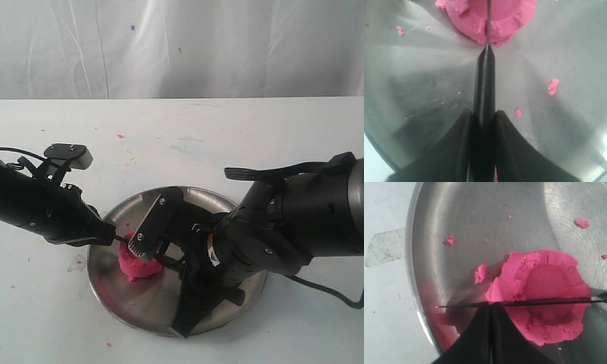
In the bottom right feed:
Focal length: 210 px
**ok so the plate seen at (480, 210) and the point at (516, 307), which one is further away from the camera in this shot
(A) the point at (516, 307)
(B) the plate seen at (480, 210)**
(B)

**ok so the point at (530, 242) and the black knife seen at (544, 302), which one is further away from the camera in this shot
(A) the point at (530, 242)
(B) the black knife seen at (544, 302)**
(A)

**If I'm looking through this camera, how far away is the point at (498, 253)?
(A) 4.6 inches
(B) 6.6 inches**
(B)

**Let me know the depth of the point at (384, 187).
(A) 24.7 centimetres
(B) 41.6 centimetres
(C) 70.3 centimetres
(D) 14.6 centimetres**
(D)

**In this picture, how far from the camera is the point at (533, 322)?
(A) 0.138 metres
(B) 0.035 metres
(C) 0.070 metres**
(A)

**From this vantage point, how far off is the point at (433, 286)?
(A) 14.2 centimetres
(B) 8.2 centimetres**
(A)

